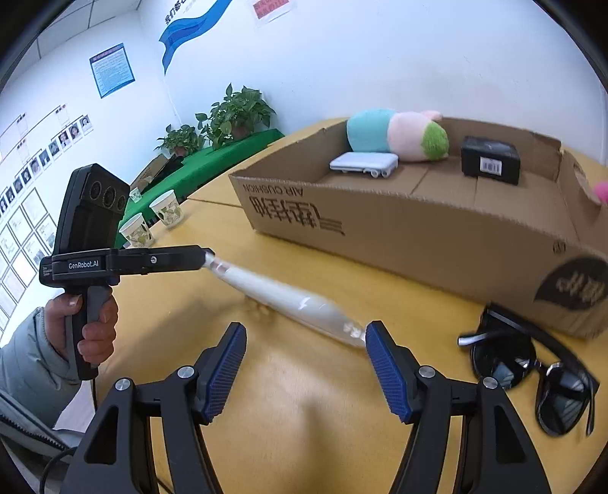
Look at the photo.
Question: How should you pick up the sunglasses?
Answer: Grip them gently by the frame and avoid touching or scratching the lenses.

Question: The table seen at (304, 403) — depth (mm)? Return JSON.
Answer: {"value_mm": 144}

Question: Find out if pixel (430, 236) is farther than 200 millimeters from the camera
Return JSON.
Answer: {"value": false}

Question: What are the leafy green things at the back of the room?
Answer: Potted plants

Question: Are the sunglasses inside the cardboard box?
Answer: No, they are lying on the table outside the box.

